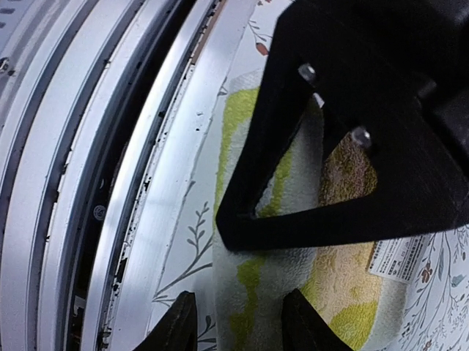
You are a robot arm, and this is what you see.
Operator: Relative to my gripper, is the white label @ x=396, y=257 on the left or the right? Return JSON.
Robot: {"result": "right"}
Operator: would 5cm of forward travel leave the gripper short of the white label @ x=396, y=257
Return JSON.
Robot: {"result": false}
